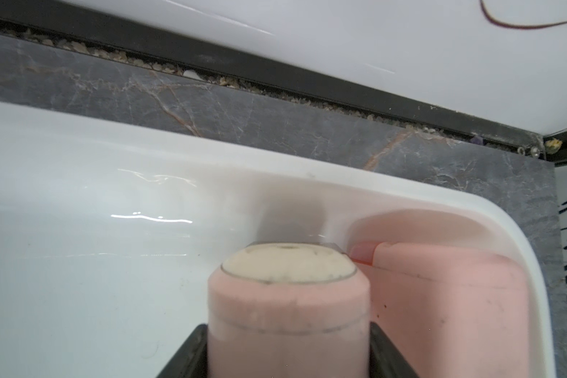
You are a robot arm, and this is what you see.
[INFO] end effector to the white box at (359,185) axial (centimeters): 3.1
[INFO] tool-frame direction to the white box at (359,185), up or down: up
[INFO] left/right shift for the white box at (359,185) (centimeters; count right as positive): 3.0
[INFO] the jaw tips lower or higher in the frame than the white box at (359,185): lower
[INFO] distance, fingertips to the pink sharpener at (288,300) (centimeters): 3.9
